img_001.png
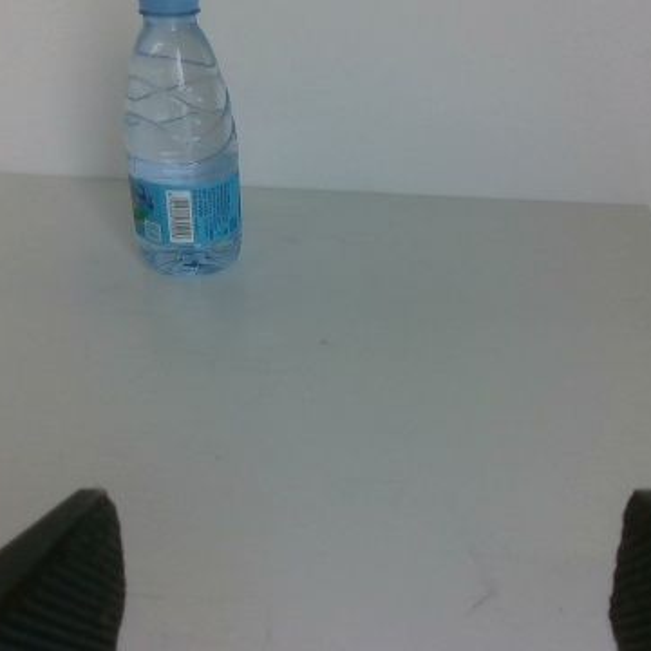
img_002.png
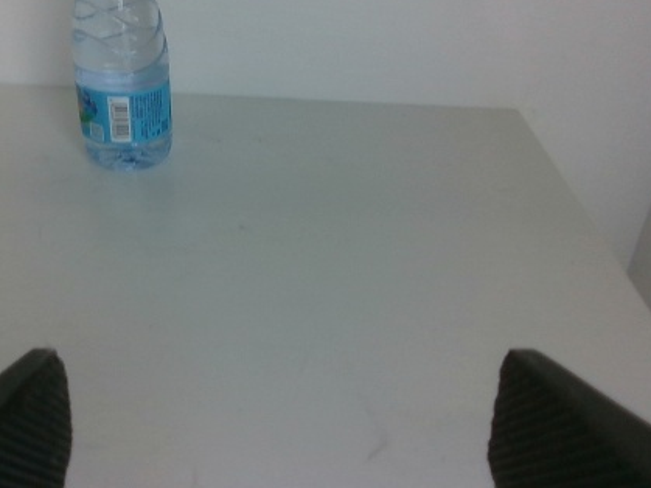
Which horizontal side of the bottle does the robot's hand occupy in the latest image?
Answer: Right
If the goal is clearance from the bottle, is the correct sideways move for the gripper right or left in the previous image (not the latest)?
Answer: Right
